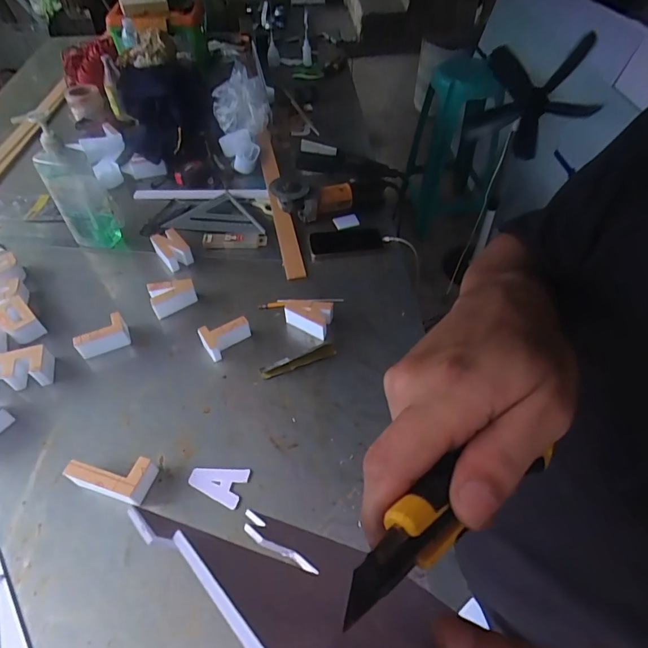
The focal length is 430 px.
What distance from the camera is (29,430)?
0.689 m

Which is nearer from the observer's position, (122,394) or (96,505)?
(96,505)

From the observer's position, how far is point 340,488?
62.1 cm

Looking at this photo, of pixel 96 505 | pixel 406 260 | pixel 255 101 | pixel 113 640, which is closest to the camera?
pixel 113 640

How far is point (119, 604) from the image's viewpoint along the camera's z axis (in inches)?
21.02

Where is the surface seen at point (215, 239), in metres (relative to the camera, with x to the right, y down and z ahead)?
(-0.247, -0.194, 0.974)

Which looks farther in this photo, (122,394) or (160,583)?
(122,394)

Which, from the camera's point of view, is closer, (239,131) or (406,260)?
(406,260)

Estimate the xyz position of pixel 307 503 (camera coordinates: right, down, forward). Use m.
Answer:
(-0.023, 0.255, 0.606)

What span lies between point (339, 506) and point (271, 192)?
65.7cm

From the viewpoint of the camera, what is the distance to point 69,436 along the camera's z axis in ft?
2.251

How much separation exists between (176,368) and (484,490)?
0.692 m

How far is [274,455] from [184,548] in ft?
1.798

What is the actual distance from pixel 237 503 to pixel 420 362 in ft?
1.676

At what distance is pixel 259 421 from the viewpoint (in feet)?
2.242

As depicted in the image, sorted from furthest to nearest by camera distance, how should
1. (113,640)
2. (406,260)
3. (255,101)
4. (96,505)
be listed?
(255,101)
(406,260)
(96,505)
(113,640)

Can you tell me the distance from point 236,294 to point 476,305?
2.305 ft

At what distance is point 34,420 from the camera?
2.297ft

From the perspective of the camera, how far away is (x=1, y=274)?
2.936ft

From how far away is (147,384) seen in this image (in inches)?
29.68

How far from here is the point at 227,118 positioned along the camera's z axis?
1.173 metres

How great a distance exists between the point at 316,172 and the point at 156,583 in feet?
3.149

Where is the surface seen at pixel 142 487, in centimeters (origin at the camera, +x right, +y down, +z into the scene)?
(-25.7, 23.2, 60.3)
